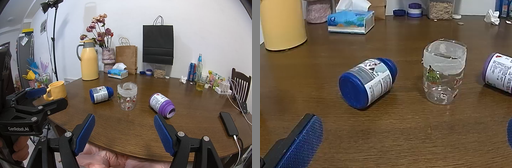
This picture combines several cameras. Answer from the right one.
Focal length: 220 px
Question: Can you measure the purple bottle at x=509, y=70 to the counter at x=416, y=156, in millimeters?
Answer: 220

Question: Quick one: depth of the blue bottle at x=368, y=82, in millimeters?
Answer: 318

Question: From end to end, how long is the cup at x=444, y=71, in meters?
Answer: 0.107

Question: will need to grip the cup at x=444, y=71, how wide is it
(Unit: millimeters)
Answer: 64

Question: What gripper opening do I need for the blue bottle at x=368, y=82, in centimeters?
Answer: 6.2

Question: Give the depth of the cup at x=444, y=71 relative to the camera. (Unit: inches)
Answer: 12.8

